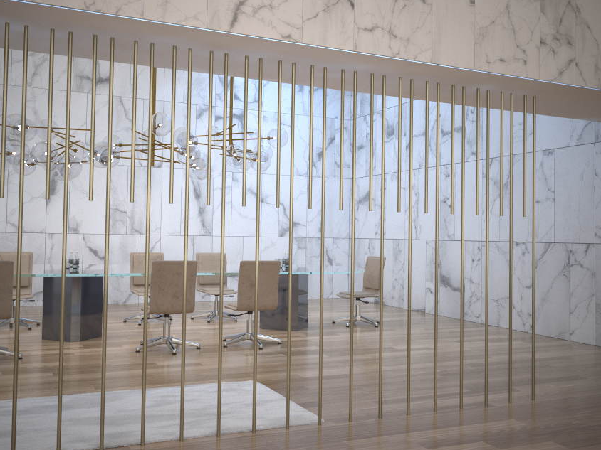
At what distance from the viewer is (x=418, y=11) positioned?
172 inches

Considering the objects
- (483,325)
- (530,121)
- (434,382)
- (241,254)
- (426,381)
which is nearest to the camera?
(434,382)

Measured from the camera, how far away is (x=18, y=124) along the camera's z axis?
699 cm

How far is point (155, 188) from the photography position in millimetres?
11550

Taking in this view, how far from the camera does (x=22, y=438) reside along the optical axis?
3.79 m

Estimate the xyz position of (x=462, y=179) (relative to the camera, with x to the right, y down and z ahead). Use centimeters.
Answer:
(123, -35, 485)

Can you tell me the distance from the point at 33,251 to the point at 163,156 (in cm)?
284

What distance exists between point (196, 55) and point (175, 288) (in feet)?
10.5

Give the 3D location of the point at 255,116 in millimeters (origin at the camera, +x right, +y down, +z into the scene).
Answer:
(-881, -2141, 12427)

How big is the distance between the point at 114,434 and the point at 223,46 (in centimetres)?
256

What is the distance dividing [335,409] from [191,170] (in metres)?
4.14

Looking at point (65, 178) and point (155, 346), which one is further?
point (155, 346)

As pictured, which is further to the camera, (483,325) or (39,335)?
(483,325)

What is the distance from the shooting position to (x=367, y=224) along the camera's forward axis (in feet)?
41.7

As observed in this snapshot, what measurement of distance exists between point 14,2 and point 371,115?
2.39 meters

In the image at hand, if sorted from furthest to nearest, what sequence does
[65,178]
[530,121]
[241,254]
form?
[241,254]
[530,121]
[65,178]

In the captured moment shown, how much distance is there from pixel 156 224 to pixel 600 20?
8.35 metres

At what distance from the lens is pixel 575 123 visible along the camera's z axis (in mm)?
8203

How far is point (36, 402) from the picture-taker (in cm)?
459

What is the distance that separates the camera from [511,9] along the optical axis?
4725 mm

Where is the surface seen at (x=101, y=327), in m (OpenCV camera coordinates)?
(-2.44, 1.26, 7.70)

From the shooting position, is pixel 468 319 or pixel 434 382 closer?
pixel 434 382

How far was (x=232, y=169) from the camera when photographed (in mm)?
12209
